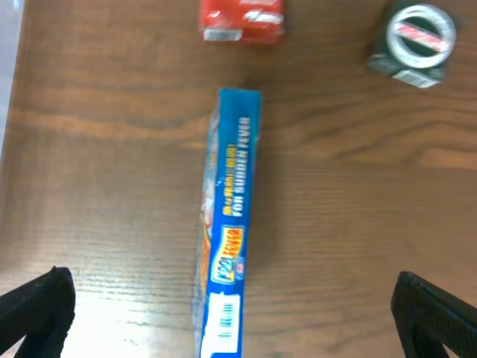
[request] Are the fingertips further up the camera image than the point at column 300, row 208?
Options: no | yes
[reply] no
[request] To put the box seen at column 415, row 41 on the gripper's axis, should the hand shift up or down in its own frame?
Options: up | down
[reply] up
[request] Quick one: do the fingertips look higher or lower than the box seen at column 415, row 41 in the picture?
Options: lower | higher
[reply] lower
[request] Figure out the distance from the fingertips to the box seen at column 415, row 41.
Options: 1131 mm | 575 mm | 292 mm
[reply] 292 mm
